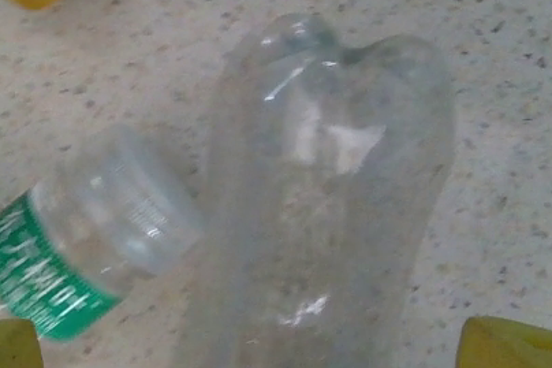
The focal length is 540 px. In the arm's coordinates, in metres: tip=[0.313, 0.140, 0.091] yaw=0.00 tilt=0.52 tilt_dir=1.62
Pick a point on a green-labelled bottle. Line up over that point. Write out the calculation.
Green-labelled bottle: at (81, 266)
Going straight down, the gripper lands at: (253, 269)
Offset right in the picture ≈ -0.040 m
Offset up in the picture ≈ 0.009 m
Picture right, in the arm's axes = (cos(yaw), sin(yaw)) = (cos(0.00), sin(0.00)) = (1.000, 0.000)
Picture up, in the arm's axes = (-sin(yaw), cos(yaw)) = (0.000, 1.000)
Move = offset right × picture right + offset up × picture up = -0.040 × (1.000, 0.000) + 0.009 × (0.000, 1.000) = (-0.040, 0.009) m
Goal = tip + move = (0.313, 0.140) + (-0.040, 0.009) = (0.273, 0.149) m
Length of the move = √((-0.040)² + 0.009²) = 0.041 m
Lined up before the move (within 0.02 m)? 0.041 ≥ 0.02, so no
